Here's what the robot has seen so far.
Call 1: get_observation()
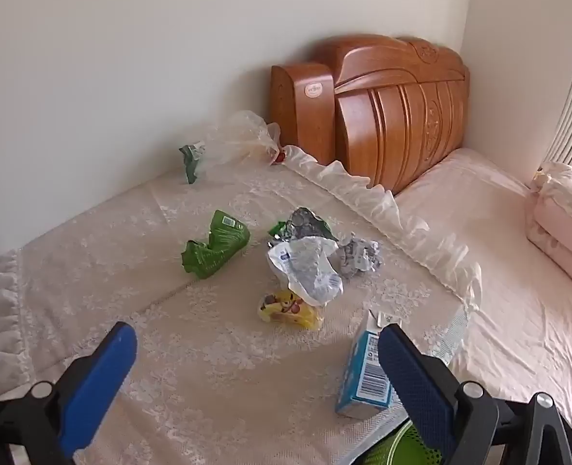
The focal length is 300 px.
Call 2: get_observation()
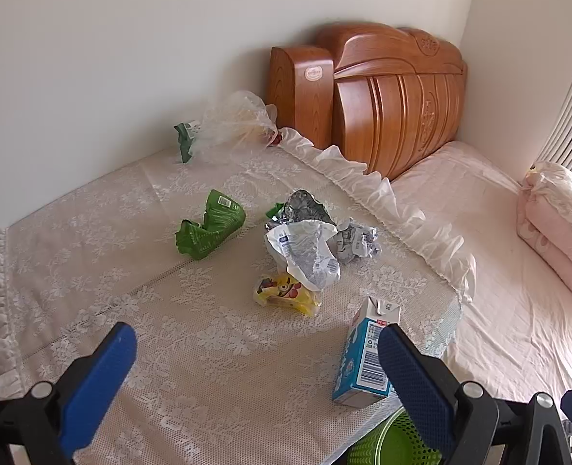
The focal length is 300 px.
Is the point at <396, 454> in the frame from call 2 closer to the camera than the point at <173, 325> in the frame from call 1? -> No.
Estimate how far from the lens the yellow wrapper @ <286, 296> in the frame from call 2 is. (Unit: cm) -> About 34.0 centimetres.
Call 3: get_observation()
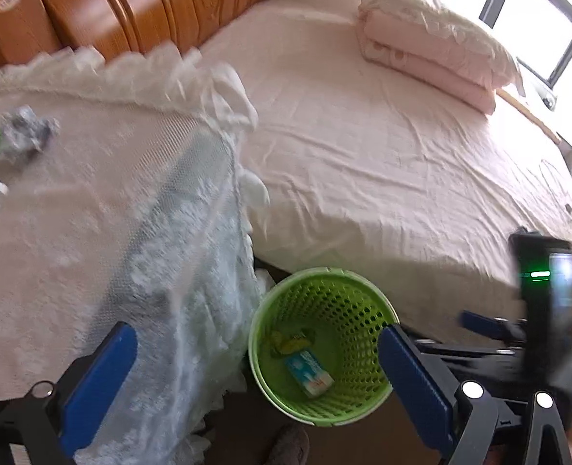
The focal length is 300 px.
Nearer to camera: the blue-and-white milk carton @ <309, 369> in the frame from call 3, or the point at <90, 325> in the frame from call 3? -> The point at <90, 325> in the frame from call 3.
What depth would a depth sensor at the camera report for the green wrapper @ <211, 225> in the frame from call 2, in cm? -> About 40.0 centimetres.
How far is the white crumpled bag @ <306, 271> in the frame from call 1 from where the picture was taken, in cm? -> About 35.7 centimetres.
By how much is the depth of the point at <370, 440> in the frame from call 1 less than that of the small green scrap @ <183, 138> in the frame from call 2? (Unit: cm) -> 24.4 centimetres.
